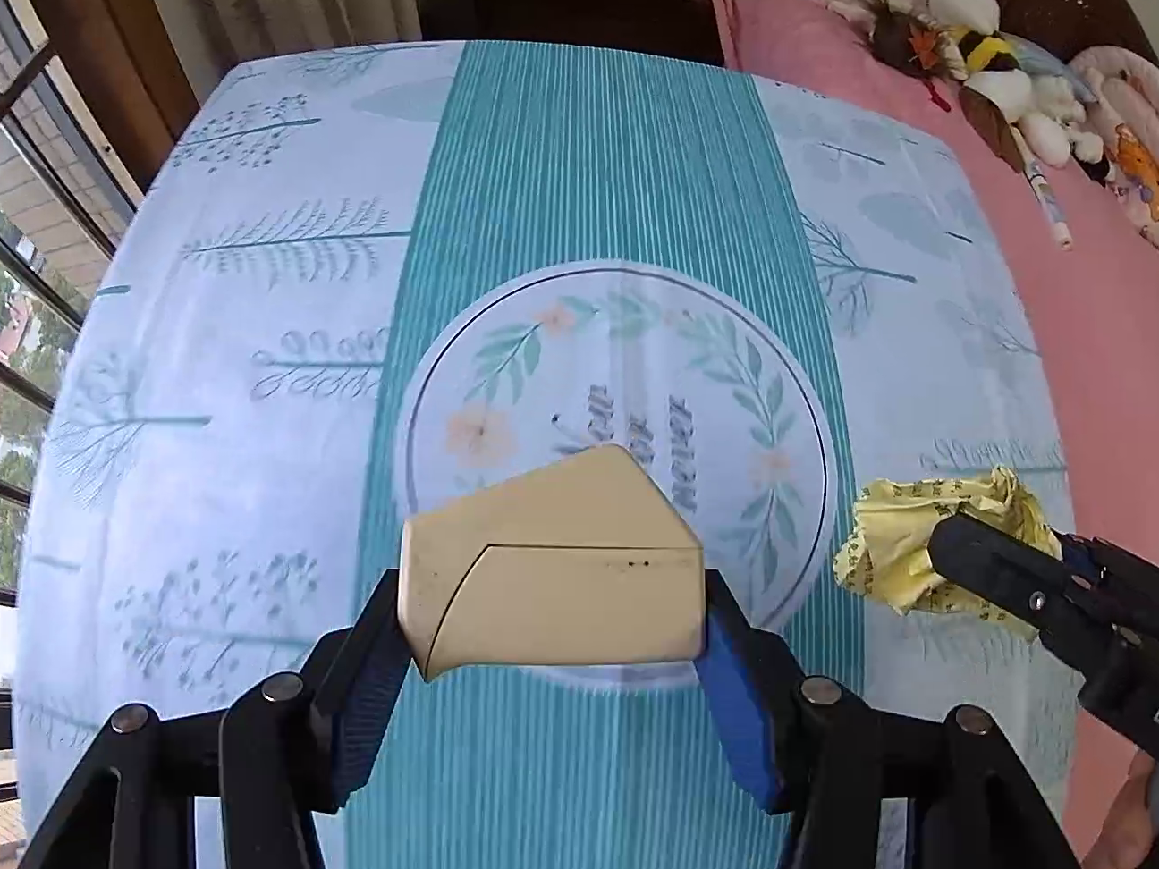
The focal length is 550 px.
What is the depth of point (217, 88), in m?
0.329
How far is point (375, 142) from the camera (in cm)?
30.1
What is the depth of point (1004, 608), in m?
0.104
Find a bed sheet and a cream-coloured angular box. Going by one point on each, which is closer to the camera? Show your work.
Bed sheet: pixel (601, 215), depth ≈ 28.6 cm
Cream-coloured angular box: pixel (556, 581), depth ≈ 10.2 cm
Comparison: 10.2 < 28.6
Closer to the camera: cream-coloured angular box
